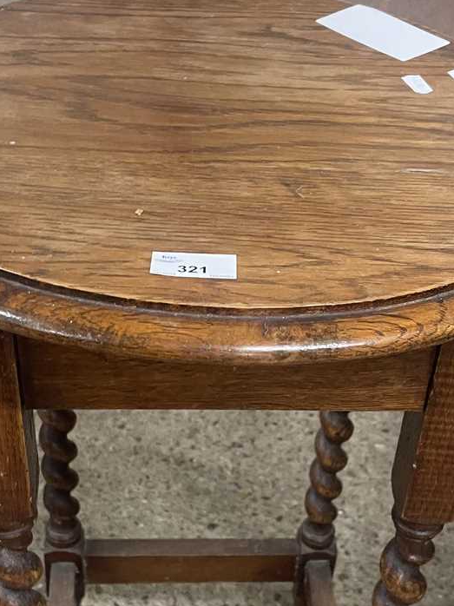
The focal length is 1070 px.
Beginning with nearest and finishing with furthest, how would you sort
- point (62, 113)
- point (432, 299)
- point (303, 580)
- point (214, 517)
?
point (432, 299) < point (62, 113) < point (303, 580) < point (214, 517)

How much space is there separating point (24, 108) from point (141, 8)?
0.27 metres

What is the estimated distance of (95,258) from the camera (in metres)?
0.75

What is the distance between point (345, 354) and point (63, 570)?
782mm

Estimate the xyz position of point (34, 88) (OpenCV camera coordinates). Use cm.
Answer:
(-17, -19, 97)

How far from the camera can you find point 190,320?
2.30 feet

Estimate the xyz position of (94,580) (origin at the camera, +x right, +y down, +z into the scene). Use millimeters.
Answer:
(-178, 372, 1407)

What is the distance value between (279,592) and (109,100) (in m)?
0.90

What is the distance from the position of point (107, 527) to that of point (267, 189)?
0.98 meters

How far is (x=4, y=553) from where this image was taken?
924mm

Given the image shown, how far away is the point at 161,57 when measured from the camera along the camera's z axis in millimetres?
1044

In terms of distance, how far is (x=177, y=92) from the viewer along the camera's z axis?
98 centimetres

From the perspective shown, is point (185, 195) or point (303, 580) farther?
point (303, 580)

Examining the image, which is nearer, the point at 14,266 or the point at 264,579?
the point at 14,266

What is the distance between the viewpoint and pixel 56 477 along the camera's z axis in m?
1.33

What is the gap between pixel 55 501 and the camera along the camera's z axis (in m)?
1.34

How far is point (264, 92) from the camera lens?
99 centimetres

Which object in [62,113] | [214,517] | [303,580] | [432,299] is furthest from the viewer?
[214,517]

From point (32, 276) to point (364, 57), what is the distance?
49cm

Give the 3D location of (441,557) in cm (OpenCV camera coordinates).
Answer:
(34, 40, 166)

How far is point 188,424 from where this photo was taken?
6.26 ft

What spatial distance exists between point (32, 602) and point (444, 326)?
18.7 inches

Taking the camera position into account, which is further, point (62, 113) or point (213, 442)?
point (213, 442)
